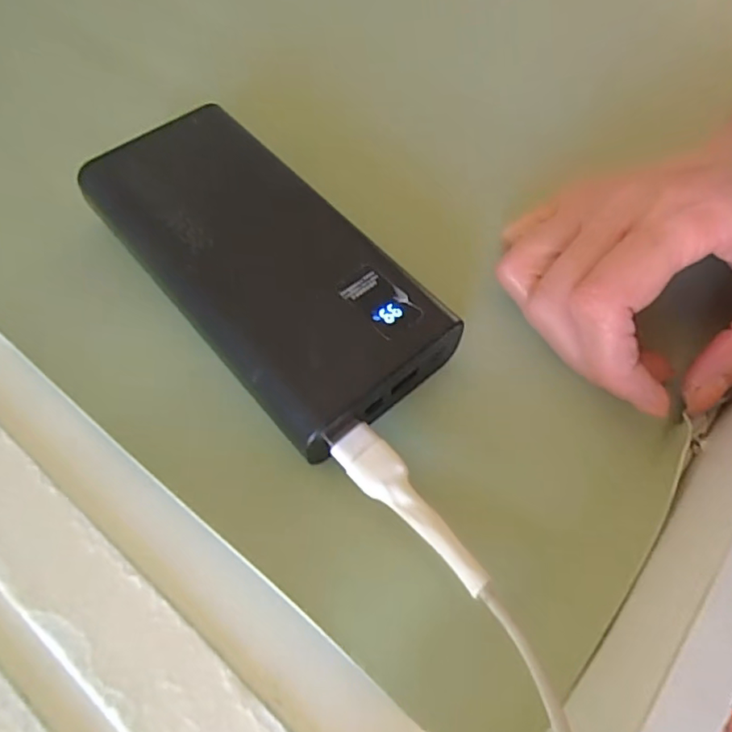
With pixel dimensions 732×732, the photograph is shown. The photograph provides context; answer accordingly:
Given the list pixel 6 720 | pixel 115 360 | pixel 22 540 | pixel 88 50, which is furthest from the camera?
pixel 88 50

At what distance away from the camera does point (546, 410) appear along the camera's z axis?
0.197m

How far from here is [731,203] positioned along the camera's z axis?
0.166 meters

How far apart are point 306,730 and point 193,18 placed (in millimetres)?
332

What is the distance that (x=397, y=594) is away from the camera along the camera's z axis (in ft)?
0.506

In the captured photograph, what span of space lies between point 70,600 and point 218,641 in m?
0.045

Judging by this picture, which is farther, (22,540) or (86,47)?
(86,47)

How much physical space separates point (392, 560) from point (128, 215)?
148 millimetres

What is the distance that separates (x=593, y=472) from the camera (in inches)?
7.30

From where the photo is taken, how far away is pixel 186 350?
0.615ft

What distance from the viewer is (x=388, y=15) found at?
12.81 inches

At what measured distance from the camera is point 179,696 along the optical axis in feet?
0.487

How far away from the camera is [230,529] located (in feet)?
0.529

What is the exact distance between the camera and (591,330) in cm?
16.9

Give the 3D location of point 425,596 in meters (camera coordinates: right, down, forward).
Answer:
(0.017, 0.065, 0.155)

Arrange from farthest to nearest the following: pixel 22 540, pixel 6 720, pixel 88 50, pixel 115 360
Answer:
pixel 88 50 > pixel 115 360 > pixel 22 540 > pixel 6 720

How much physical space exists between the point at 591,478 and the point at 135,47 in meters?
0.305

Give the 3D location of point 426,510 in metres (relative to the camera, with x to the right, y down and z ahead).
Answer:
(0.017, 0.041, 0.156)

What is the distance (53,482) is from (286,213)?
0.118 meters

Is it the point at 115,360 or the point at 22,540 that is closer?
the point at 22,540

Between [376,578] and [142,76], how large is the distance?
271 millimetres

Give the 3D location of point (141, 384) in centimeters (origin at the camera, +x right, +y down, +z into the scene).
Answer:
(-7.6, 0.6, 18.6)

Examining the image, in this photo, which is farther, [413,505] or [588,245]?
[588,245]
